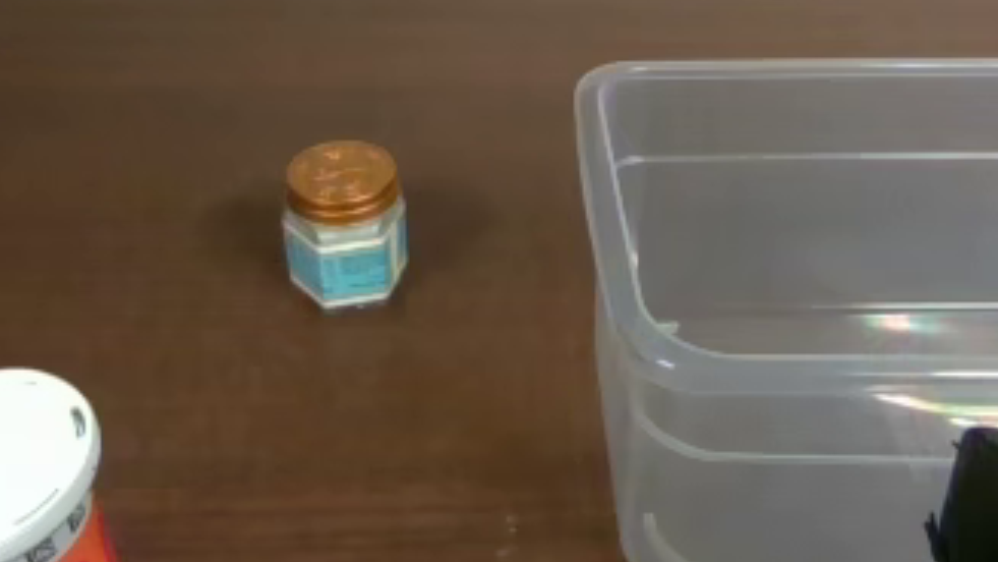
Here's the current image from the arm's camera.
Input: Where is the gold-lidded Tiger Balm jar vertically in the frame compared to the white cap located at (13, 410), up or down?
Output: Up
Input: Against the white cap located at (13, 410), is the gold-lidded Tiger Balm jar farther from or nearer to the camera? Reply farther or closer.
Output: Farther
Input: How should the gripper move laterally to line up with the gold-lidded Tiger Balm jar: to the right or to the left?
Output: Left
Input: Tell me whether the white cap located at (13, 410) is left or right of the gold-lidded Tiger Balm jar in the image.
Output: Left
